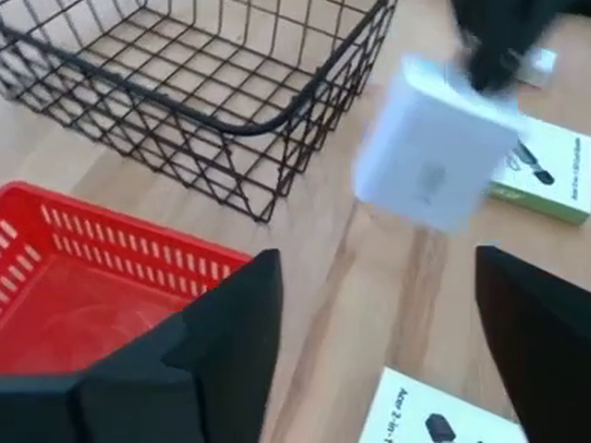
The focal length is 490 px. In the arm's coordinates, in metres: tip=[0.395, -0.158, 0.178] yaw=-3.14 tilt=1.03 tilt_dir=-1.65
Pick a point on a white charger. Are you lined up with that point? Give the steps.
White charger: pixel (437, 145)
Spot straight below the gripper: (300, 437)
Offset right in the picture: about 0.024 m
Offset up in the picture: about 0.046 m
Picture right, in the arm's axes = (cos(yaw), sin(yaw)) = (cos(-3.14), sin(-3.14)) = (-1.000, -0.002)
Picture up, in the arm's axes = (-sin(yaw), cos(yaw)) = (0.002, -1.000)
Move = offset right * picture right + offset up * picture up = 0.024 * (-1.000, -0.002) + 0.046 * (0.002, -1.000) = (-0.024, -0.046) m
Goal = tip + move = (0.395, -0.158) + (-0.024, -0.046) = (0.371, -0.204) m
Distance to move = sqrt((-0.024)^2 + (-0.046)^2) = 0.052 m
Lined up (within 0.02 m)? 0.052 >= 0.02, so no
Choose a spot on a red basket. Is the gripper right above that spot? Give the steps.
Red basket: pixel (59, 276)
Spot straight below the gripper: (300, 437)
Offset right in the picture: about -0.151 m
Offset up in the picture: about 0.085 m
Picture right, in the arm's axes = (cos(yaw), sin(yaw)) = (cos(-3.14), sin(-3.14)) = (-1.000, -0.002)
Picture up, in the arm's axes = (-sin(yaw), cos(yaw)) = (0.002, -1.000)
Move = offset right * picture right + offset up * picture up = -0.151 * (-1.000, -0.002) + 0.085 * (0.002, -1.000) = (0.151, -0.085) m
Goal = tip + move = (0.395, -0.158) + (0.151, -0.085) = (0.546, -0.243) m
Distance to move = sqrt(0.151^2 + (-0.085)^2) = 0.173 m
Lined up (within 0.02 m)? 0.173 >= 0.02, so no
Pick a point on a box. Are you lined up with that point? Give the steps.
Box: pixel (543, 180)
Spot straight below the gripper: (300, 437)
Offset right in the picture: about 0.172 m
Offset up in the picture: about 0.172 m
Picture right, in the arm's axes = (cos(yaw), sin(yaw)) = (cos(-3.14), sin(-3.14)) = (-1.000, -0.002)
Picture up, in the arm's axes = (-sin(yaw), cos(yaw)) = (0.002, -1.000)
Move = offset right * picture right + offset up * picture up = 0.172 * (-1.000, -0.002) + 0.172 * (0.002, -1.000) = (-0.172, -0.172) m
Goal = tip + move = (0.395, -0.158) + (-0.172, -0.172) = (0.223, -0.330) m
Distance to move = sqrt((-0.172)^2 + (-0.172)^2) = 0.243 m
Lined up (within 0.02 m)? 0.243 >= 0.02, so no
